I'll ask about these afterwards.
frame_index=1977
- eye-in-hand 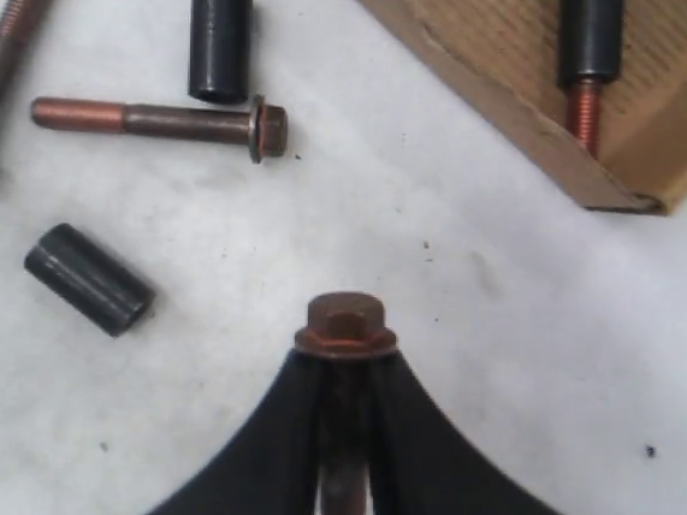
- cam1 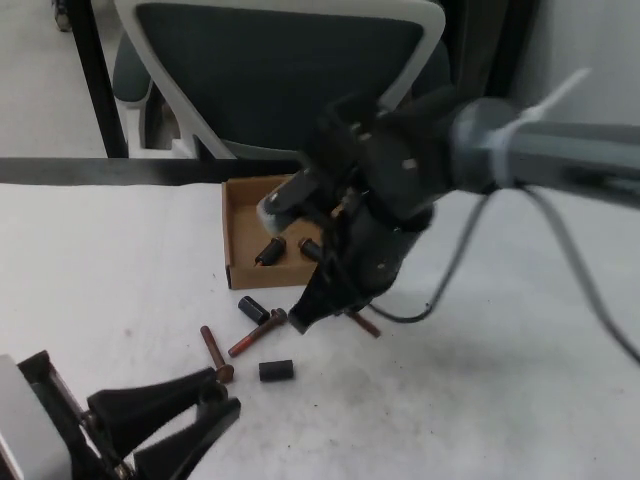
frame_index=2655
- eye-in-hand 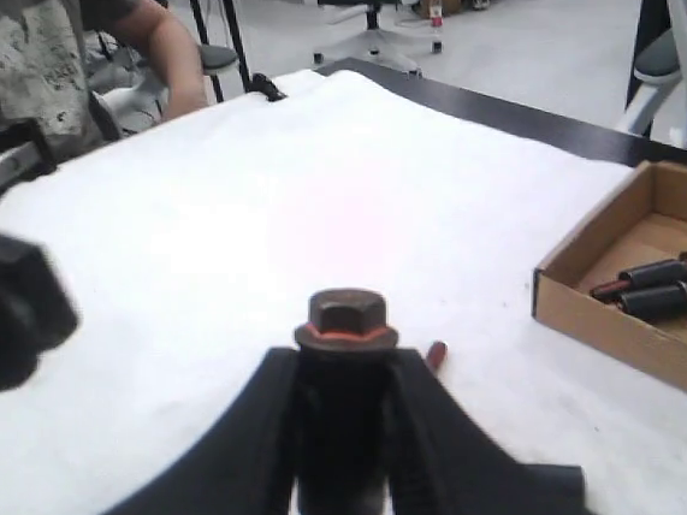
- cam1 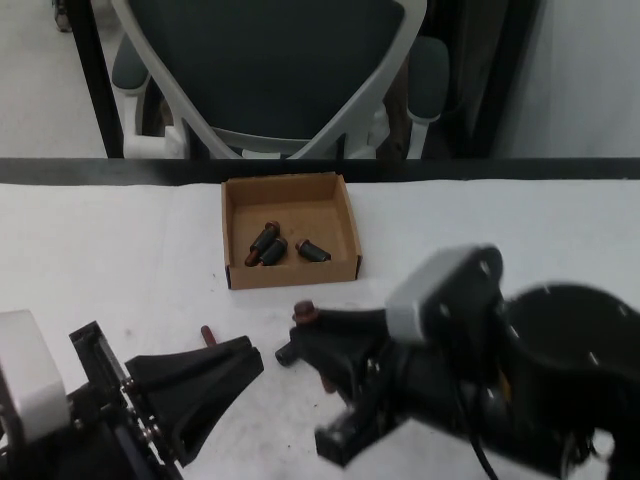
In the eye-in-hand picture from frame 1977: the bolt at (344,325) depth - 10.9 centimetres
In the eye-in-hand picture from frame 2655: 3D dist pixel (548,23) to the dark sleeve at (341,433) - 302.6 centimetres
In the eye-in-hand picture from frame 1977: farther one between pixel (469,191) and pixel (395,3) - Pixel (469,191)
